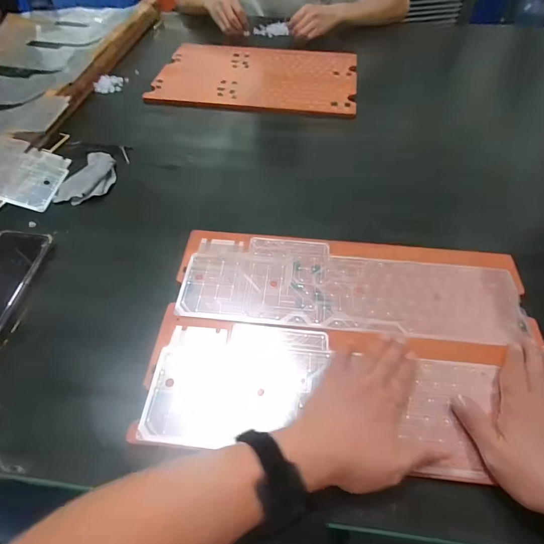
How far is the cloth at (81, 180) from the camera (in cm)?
59.4
